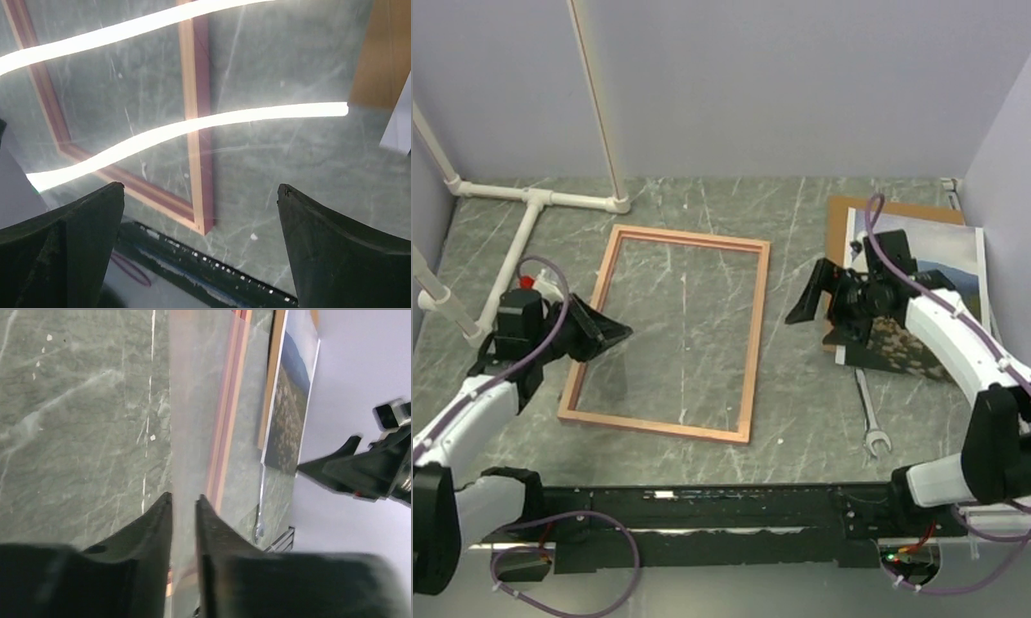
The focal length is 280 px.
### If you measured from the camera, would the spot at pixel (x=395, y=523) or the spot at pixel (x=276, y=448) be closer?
The spot at pixel (x=276, y=448)

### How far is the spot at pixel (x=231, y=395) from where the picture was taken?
42 cm

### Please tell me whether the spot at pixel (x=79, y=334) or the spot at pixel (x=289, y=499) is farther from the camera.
The spot at pixel (x=289, y=499)

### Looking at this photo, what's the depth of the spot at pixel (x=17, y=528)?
19 cm

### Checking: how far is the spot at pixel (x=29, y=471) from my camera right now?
19 cm

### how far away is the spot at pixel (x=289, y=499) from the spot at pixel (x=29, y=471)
70 cm

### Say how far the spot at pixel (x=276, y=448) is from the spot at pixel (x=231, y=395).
23 cm

